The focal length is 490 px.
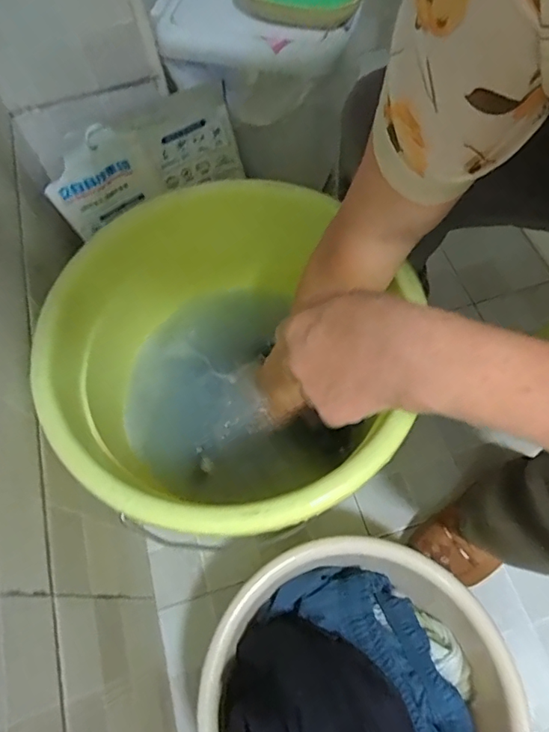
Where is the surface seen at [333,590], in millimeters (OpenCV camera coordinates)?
(69, 259, 567)

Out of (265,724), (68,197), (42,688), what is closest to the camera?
(42,688)

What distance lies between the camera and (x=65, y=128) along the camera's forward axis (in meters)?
0.622

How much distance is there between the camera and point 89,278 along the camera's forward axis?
0.497m

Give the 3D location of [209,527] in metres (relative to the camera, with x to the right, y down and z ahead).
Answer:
(-0.050, 0.122, 0.372)

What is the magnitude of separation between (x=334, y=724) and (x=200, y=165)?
70.2cm

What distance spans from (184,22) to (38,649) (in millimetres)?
716

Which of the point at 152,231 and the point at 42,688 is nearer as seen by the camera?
the point at 42,688

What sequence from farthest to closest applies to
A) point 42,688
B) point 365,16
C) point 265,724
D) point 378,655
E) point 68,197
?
point 68,197 > point 365,16 > point 378,655 > point 265,724 > point 42,688

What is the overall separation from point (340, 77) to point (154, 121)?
0.247 meters

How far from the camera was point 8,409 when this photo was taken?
423 mm

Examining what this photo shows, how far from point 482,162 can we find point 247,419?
372mm

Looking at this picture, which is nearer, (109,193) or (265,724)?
(265,724)

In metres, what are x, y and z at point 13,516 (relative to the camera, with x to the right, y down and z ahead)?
(-0.202, 0.117, 0.381)

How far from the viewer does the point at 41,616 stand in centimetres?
36.8

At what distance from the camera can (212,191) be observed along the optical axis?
0.521m

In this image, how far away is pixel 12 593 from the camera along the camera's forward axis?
34.1 centimetres

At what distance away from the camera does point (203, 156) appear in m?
0.711

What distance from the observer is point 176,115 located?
65.3 centimetres

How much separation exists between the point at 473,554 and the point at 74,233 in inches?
27.25

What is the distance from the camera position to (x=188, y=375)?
1.943ft

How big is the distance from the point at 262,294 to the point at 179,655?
46.6cm
